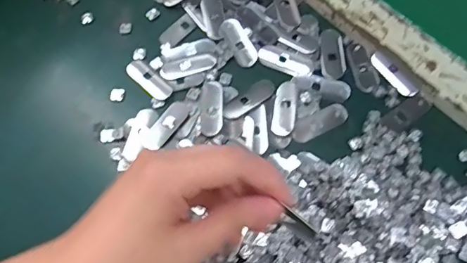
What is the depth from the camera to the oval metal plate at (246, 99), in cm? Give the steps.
Edges: (224, 117), (272, 82)
True size parallel to the image plane ~ 5.1 cm
Size in the image = sqrt((272 - 224)**2 + (117 - 82)**2) = 59 px
Focal length ~ 450 px
Depth = focal length * true size / size in the image = 450 * 5.1 / 59 = 38.9 cm
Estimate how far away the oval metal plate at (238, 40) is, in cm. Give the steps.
Edges: (224, 20), (252, 65)
True size parallel to the image plane ~ 4.9 cm
Size in the image = sqrt((252 - 224)**2 + (65 - 20)**2) = 53 px
Depth = focal length * true size / size in the image = 450 * 4.9 / 53 = 41.6 cm
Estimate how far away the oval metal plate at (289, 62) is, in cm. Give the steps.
Edges: (258, 51), (313, 71)
True size parallel to the image plane ~ 5.3 cm
Size in the image = sqrt((313 - 258)**2 + (71 - 51)**2) = 59 px
Depth = focal length * true size / size in the image = 450 * 5.3 / 59 = 40.4 cm
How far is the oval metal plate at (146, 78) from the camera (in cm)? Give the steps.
Edges: (130, 63), (168, 97)
True size parallel to the image plane ~ 4.6 cm
Size in the image = sqrt((168 - 130)**2 + (97 - 63)**2) = 51 px
Depth = focal length * true size / size in the image = 450 * 4.6 / 51 = 40.6 cm
